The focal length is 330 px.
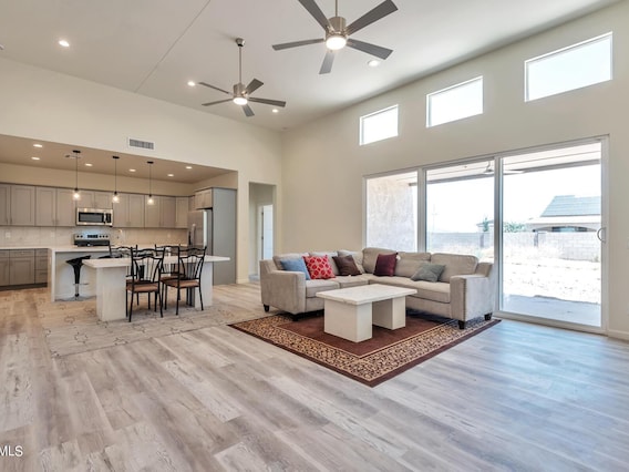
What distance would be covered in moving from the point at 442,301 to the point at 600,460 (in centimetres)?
263

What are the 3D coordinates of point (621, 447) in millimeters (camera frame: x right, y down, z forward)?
(1751, 1206, 1969)

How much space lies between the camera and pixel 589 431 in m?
2.12

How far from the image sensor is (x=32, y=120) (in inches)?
197

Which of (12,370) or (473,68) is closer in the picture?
(12,370)

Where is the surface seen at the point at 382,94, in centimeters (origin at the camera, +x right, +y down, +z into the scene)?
(130, -273, 642)

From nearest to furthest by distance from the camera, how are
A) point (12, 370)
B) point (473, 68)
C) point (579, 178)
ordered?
point (12, 370) → point (579, 178) → point (473, 68)

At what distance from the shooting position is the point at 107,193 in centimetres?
800

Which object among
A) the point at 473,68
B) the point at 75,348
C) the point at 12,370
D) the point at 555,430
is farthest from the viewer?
the point at 473,68

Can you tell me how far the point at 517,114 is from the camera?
478 centimetres

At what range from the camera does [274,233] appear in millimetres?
8746

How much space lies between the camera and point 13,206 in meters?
6.78

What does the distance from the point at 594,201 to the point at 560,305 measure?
140cm

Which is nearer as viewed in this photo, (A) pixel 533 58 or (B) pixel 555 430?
(B) pixel 555 430

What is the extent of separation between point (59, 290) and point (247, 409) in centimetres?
545

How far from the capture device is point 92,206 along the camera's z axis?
775cm

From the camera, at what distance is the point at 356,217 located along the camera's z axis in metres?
6.90

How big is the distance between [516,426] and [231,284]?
6494 millimetres

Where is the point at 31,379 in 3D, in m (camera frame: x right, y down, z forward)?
(-2.34, 1.18, 2.60)

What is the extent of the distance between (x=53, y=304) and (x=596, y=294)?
8000 millimetres

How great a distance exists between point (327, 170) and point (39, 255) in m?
6.56

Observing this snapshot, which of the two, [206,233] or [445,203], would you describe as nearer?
[445,203]

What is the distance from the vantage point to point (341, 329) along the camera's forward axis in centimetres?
381
